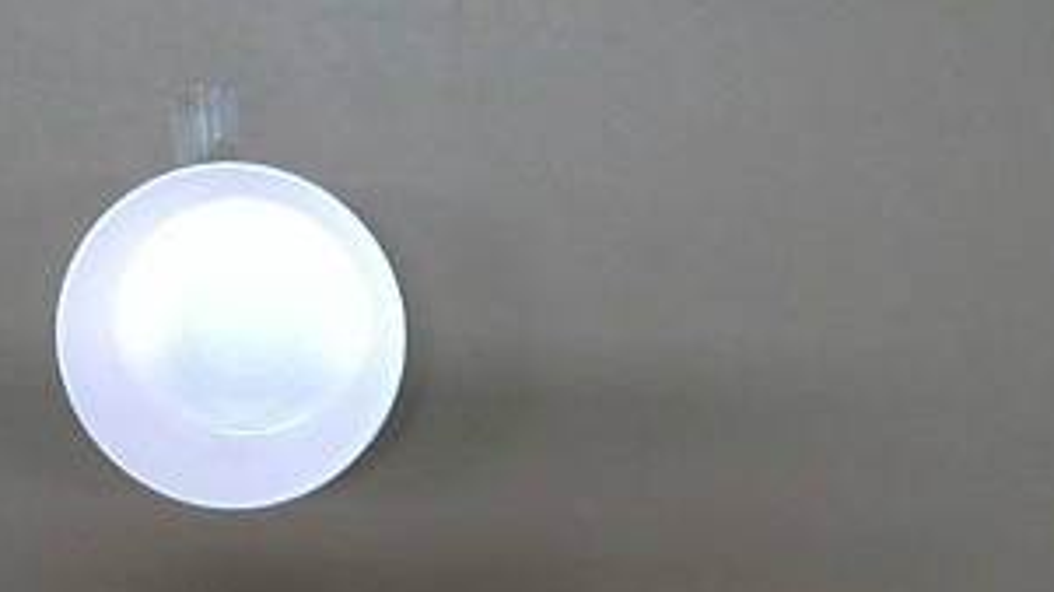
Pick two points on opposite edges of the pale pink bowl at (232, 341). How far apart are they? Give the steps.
True span ~ 12.3 cm
Edge pixels: (73, 257), (389, 415)
Span in pixels = sqrt((389 - 73)**2 + (415 - 257)**2) = 353 px
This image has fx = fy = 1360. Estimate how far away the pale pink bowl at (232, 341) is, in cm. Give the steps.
Depth = focal length * true span / span in pixels = 1360 * 12.3 / 353 = 47.4 cm
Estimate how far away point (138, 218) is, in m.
0.478
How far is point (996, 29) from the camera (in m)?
0.499
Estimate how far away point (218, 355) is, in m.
0.507
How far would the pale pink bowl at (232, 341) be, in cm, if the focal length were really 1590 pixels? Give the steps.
Depth = focal length * true span / span in pixels = 1590 * 12.3 / 353 = 55.4 cm
